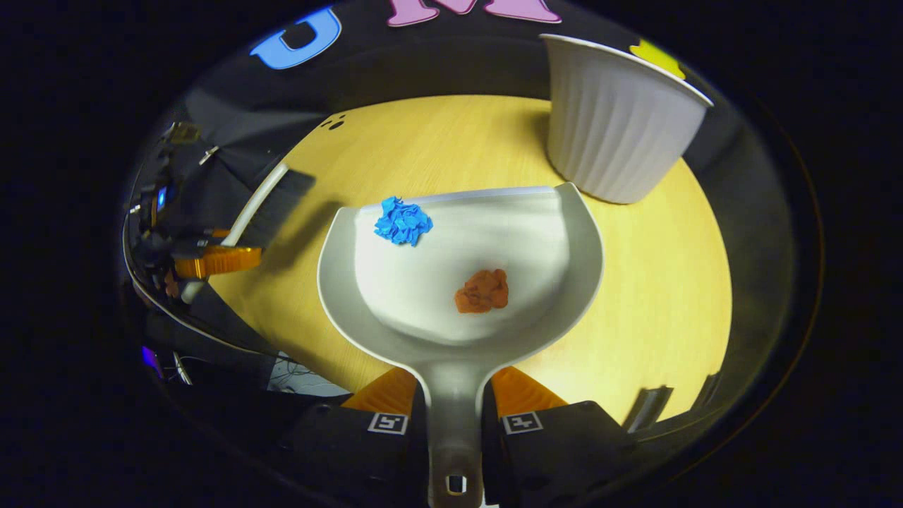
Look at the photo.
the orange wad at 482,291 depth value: 6.3 inches
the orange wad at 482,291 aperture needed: 1.5 inches
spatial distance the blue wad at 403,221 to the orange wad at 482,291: 3.5 inches
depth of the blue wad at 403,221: 7.1 inches
